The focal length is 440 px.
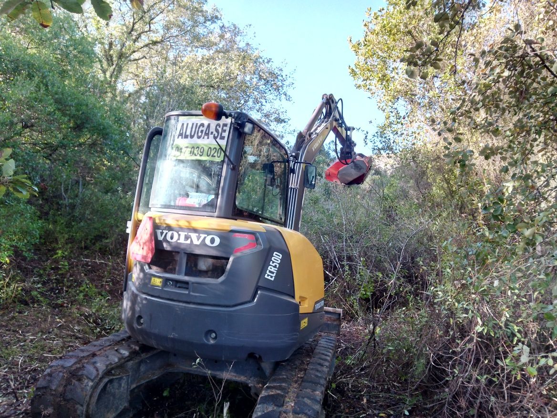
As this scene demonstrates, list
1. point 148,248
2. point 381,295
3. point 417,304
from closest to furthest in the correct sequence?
point 148,248
point 417,304
point 381,295

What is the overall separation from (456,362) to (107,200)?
7472 millimetres

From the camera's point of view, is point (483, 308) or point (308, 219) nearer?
point (483, 308)

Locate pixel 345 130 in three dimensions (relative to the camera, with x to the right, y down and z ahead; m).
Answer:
(1.03, -1.22, 6.83)

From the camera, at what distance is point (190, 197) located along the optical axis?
3.64 meters

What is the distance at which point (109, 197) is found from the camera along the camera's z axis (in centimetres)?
934

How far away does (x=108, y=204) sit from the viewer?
914 cm

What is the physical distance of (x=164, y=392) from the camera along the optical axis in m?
4.07

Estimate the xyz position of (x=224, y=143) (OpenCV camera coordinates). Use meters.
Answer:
(-0.43, -0.53, 3.57)

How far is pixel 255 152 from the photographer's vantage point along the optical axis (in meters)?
3.89

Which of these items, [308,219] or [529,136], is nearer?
[529,136]

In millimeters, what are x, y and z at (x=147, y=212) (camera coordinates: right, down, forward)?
(-1181, 28, 4000)

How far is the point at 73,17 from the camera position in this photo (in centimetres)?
1117

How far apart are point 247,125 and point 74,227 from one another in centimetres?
632

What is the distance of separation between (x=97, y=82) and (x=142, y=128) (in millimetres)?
2484

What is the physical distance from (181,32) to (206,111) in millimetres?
13450

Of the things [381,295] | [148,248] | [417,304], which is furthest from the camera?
[381,295]

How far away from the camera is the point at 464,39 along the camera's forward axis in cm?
870

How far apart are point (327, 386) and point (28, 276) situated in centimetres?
491

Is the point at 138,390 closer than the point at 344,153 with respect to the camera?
Yes

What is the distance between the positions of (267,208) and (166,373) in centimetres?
173

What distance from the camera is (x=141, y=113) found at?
12.7 m

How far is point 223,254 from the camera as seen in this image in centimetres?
327
